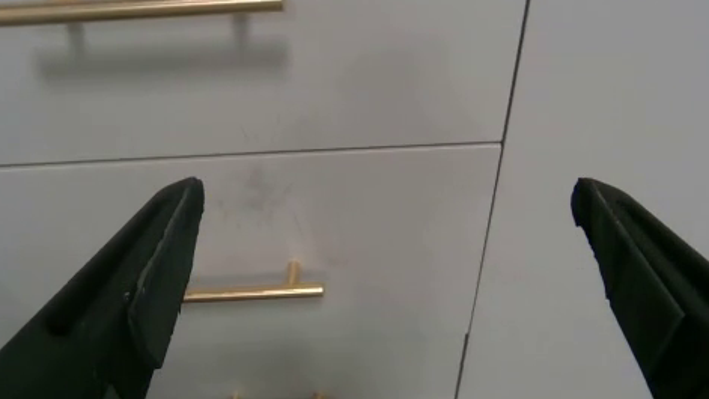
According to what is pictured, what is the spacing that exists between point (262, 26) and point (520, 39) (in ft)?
0.513

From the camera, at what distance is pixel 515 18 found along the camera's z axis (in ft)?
0.959

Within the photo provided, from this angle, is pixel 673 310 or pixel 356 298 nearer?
pixel 673 310

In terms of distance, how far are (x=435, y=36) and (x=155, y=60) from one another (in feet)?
0.550

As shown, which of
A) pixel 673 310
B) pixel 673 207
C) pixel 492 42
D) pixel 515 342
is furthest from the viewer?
pixel 515 342

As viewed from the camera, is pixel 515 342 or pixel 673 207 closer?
pixel 673 207

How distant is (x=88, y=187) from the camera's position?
35.2 cm

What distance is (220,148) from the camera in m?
0.338

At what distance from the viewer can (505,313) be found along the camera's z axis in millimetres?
510

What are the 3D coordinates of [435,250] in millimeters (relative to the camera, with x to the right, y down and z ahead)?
(71, 45, 430)

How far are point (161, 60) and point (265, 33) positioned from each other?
0.211ft

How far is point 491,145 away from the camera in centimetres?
35.6

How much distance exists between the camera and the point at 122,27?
0.902ft

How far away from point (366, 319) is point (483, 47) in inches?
11.72

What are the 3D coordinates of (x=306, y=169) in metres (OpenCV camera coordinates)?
(-0.035, -0.022, 0.356)

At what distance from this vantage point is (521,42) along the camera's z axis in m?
0.307

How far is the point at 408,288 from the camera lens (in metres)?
0.465

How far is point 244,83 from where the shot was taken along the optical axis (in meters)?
0.306

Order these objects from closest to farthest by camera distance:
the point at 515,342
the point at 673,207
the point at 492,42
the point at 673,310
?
1. the point at 673,310
2. the point at 492,42
3. the point at 673,207
4. the point at 515,342

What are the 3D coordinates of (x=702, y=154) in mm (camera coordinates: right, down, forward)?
(267, -35, 375)

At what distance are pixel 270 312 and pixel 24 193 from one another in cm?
23.0

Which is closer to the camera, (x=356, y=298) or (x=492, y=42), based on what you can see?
(x=492, y=42)

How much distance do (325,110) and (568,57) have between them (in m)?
0.159
